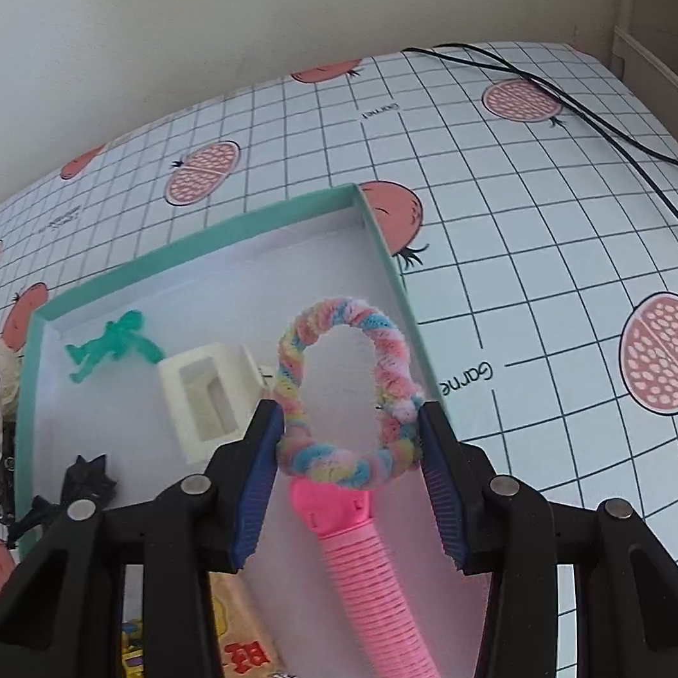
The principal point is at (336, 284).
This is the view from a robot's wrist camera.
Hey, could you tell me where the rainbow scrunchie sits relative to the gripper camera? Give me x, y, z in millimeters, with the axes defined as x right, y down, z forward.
[-12, 41, 104]
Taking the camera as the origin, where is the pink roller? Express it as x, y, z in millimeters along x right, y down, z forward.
[-2, 72, 121]
